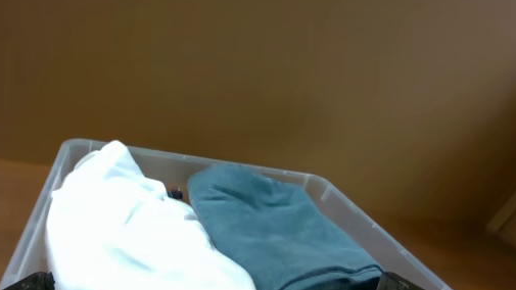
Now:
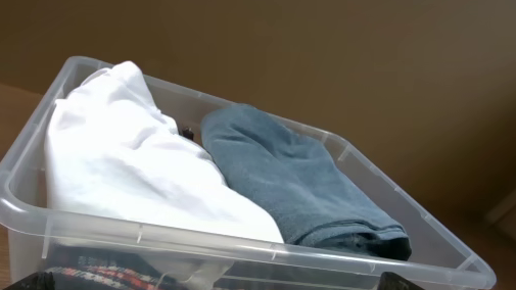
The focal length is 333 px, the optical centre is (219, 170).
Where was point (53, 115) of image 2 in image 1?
[50, 209]
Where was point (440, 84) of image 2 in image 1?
[415, 110]
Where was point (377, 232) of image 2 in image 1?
[352, 275]
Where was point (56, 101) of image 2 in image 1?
[53, 194]
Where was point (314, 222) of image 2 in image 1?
[288, 276]
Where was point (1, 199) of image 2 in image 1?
out of view
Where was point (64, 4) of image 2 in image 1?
[58, 86]
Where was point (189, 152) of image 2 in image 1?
[176, 218]
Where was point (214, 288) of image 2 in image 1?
out of view
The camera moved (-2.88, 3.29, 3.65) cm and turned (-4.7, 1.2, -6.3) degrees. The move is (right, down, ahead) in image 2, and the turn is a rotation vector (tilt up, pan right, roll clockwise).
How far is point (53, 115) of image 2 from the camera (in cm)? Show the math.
Same point in image 1: (50, 209)
Lens distortion: small
With the camera's turn undone = (50, 209) rotated by (4.7, -1.2, 6.3) degrees = (40, 163)
Parallax in y = 163 − 115 = 48 px
Pixels from centre = 163 − 170 = -7 px
Depth = (focal length × move down − pixels from centre × move ahead) ÷ parallax = (333 × 3.29 − (-7) × 3.65) ÷ 48 = (1095.57 − (-25.55)) ÷ 48 = 1121.12 ÷ 48 = 23.4 cm
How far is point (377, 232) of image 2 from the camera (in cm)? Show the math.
Same point in image 1: (352, 275)
Lens distortion: small
With the camera's turn undone = (352, 275) rotated by (4.7, -1.2, 6.3) degrees = (331, 258)
Parallax in x = 331 − 377 = -46 px
Pixels from centre = 331 − 219 = 112 px
Depth = (focal length × move right − pixels from centre × move ahead) ÷ parallax = (333 × (-2.88) − 112 × 3.65) ÷ (-46) = (-959.04 − 408.8) ÷ (-46) = -1367.84 ÷ (-46) = 29.7 cm
